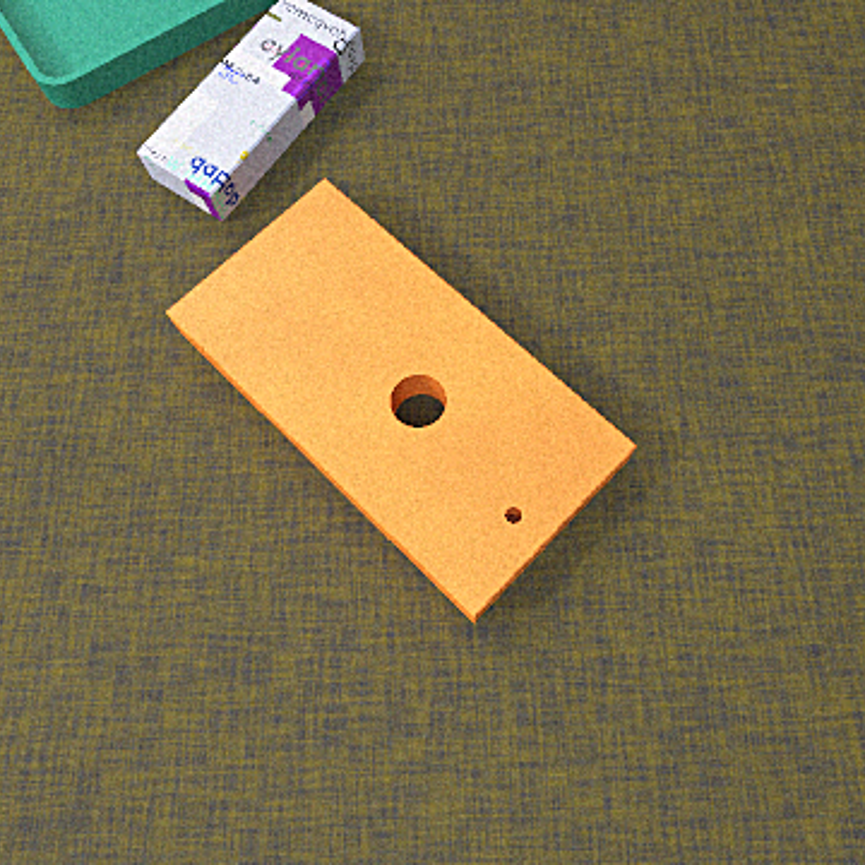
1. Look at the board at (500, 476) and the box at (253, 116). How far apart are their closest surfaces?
about 24 millimeters
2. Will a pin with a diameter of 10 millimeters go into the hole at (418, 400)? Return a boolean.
true
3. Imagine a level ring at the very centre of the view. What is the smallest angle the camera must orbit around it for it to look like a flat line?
about 71°
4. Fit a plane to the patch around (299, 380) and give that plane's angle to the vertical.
about 90°
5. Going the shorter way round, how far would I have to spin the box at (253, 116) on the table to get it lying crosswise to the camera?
about 55°
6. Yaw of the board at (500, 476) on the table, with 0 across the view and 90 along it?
about 45°
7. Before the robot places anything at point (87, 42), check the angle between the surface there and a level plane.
about 0°
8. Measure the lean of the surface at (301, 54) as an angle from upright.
about 90°
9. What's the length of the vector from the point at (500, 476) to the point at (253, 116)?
about 160 millimeters
